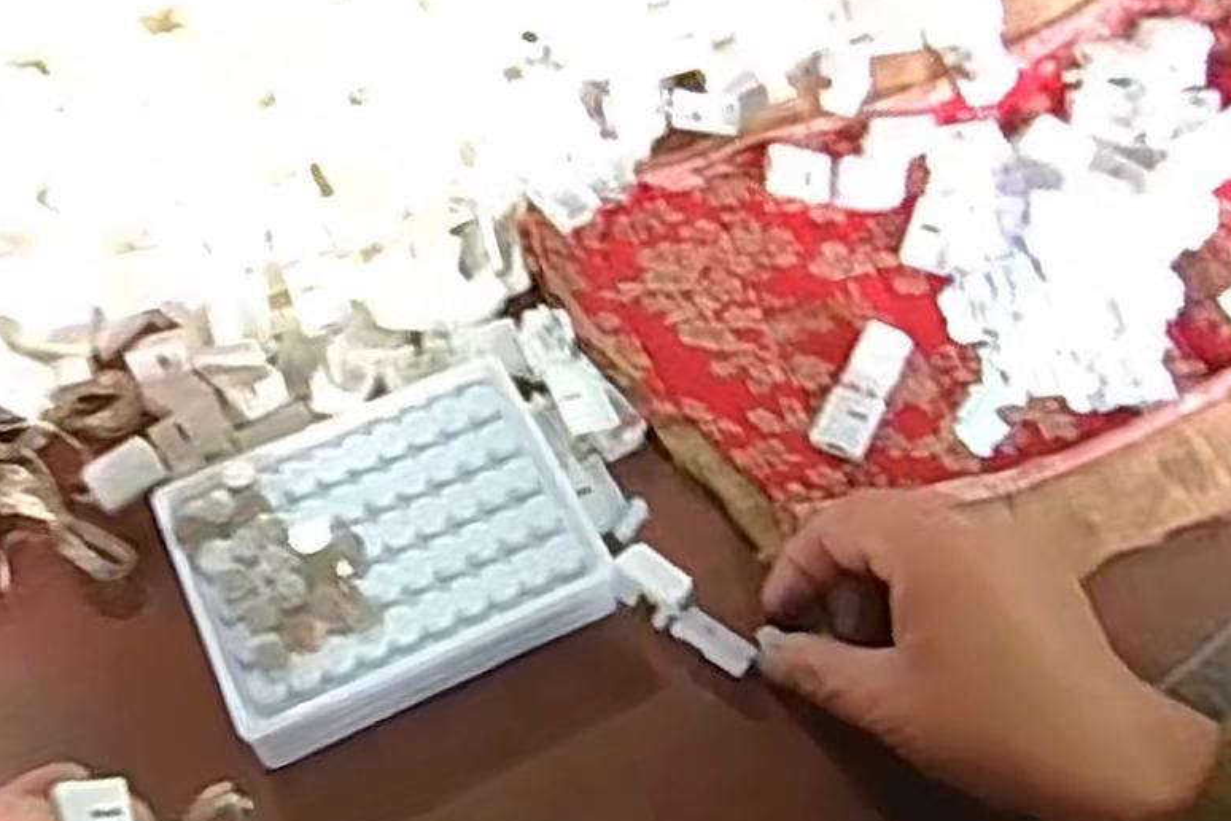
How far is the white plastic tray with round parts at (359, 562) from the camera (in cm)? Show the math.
Endpoints: (199, 636), (578, 485)
Actual size ≈ 13.9 cm
Size in the image = sqrt((578 - 199)^2 + (636 - 485)^2) = 408 px
Focal length ≈ 1260 px
Depth = focal length * actual size / size in the image = 1260 * 13.9 / 408 = 42.9 cm
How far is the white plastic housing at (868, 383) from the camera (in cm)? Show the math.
Endpoints: (898, 328), (829, 456)
Actual size ≈ 5.4 cm
Size in the image = sqrt((898 - 829)^2 + (456 - 328)^2) = 145 px
Depth = focal length * actual size / size in the image = 1260 * 5.4 / 145 = 46.9 cm
